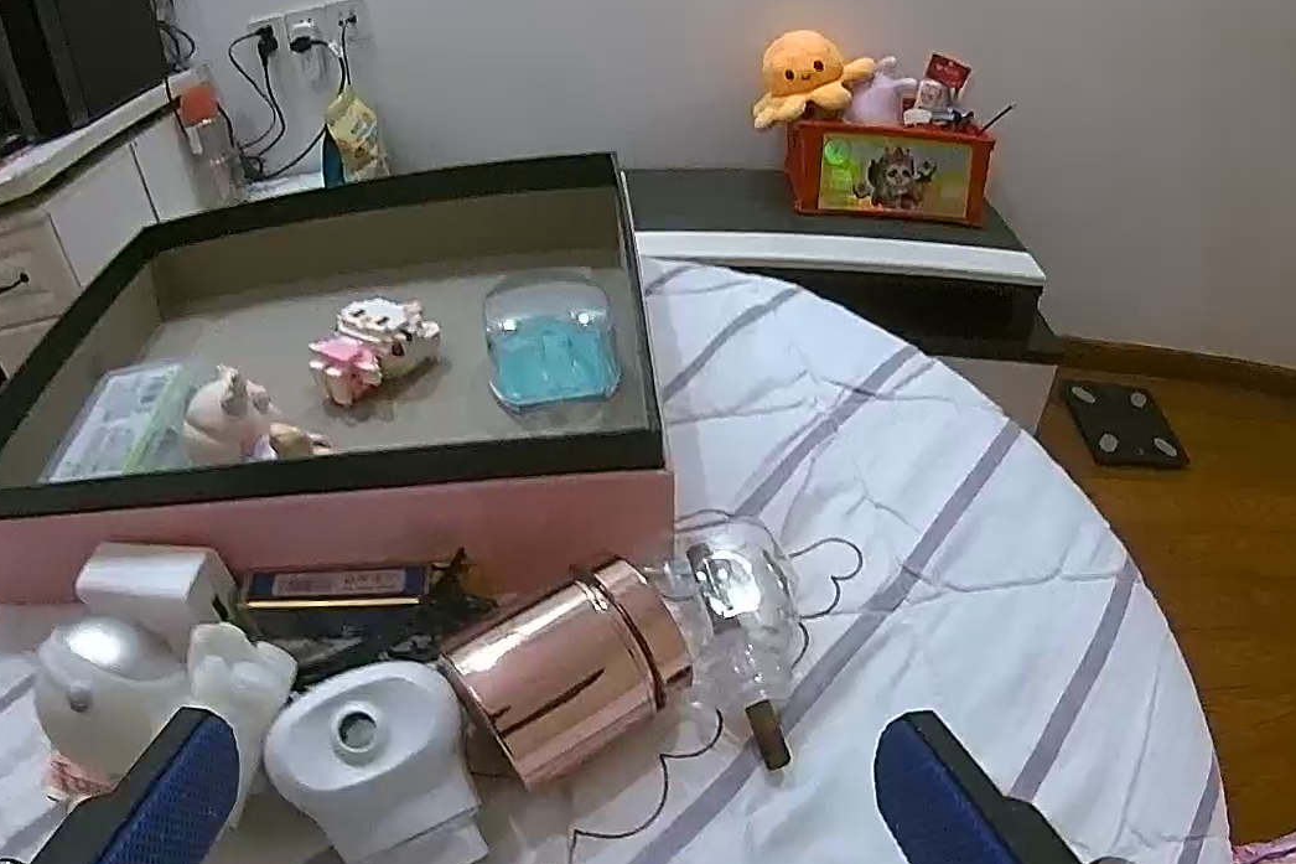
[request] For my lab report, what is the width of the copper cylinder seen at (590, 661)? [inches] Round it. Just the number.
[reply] 2
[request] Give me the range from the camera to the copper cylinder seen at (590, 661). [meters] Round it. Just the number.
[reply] 0.18
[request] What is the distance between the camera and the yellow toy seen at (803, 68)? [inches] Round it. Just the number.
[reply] 39
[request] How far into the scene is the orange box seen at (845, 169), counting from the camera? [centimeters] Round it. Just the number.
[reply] 104
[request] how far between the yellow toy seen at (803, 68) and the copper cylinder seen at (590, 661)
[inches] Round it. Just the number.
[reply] 44
